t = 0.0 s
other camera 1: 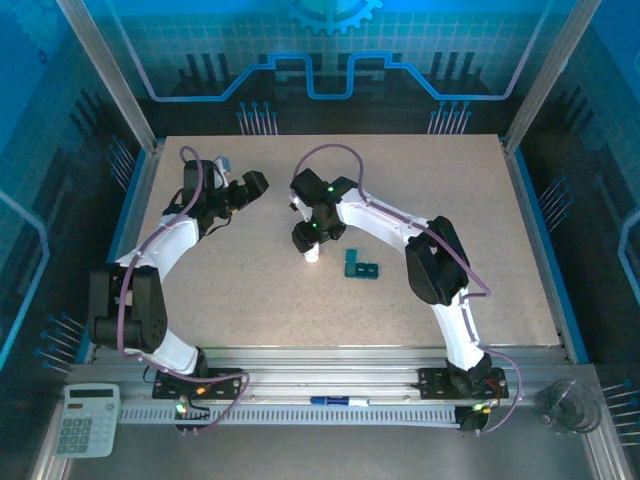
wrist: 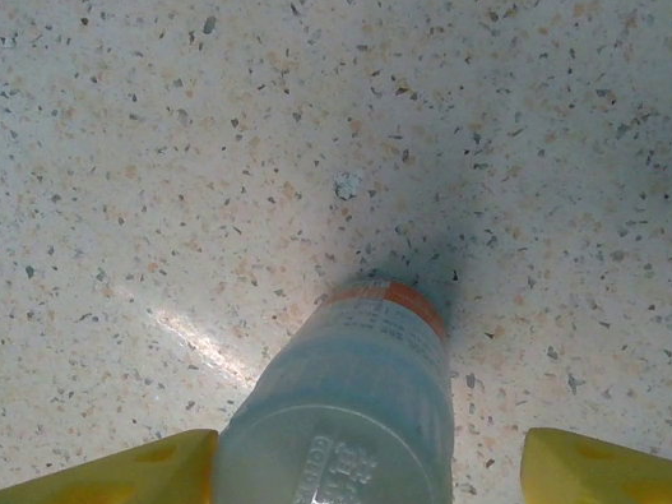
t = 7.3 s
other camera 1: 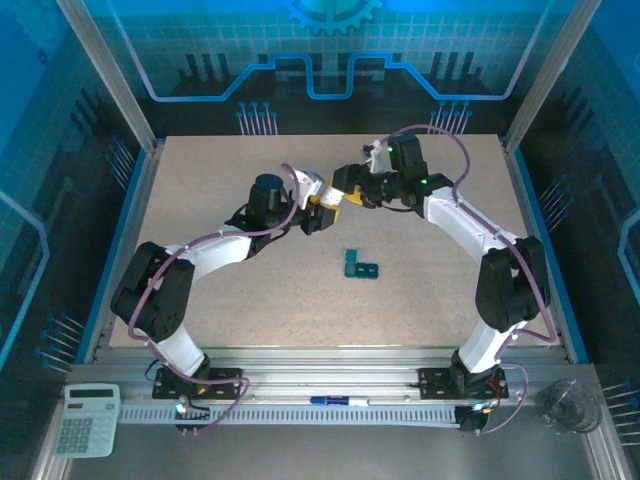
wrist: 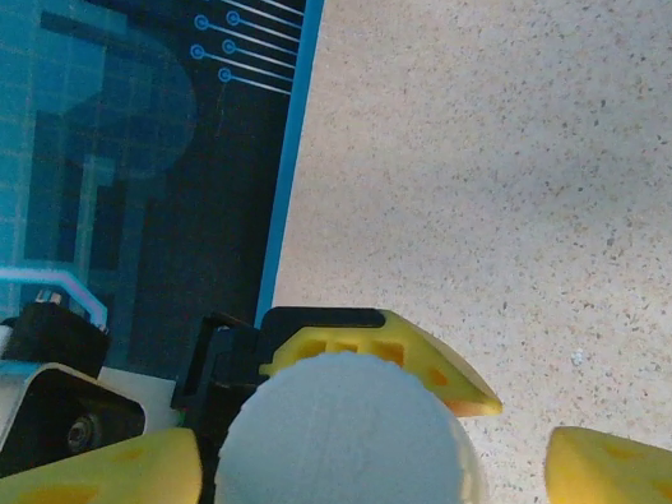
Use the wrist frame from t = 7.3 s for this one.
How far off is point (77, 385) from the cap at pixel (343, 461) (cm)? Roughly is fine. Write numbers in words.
seven centimetres
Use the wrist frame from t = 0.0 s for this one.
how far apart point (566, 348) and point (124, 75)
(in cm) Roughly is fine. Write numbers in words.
sixteen centimetres
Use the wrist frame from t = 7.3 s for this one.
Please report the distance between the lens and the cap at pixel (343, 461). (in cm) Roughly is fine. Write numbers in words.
eight centimetres
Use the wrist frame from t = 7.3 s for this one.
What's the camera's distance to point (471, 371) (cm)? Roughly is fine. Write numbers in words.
thirteen centimetres
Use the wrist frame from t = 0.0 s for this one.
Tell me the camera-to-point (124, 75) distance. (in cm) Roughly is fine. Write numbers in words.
sixteen centimetres
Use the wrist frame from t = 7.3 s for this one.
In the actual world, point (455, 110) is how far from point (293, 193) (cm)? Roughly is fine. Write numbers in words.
thirty centimetres
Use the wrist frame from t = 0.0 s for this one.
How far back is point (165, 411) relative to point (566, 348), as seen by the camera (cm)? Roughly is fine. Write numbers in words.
three centimetres
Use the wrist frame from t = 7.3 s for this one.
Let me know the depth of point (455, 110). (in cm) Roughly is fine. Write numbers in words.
forty centimetres
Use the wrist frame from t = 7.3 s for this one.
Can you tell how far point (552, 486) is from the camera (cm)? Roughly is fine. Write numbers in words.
nine centimetres
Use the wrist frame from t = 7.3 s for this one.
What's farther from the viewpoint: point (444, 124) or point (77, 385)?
point (444, 124)
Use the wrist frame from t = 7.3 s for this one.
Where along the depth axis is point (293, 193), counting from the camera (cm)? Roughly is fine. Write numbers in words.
sixty-seven centimetres
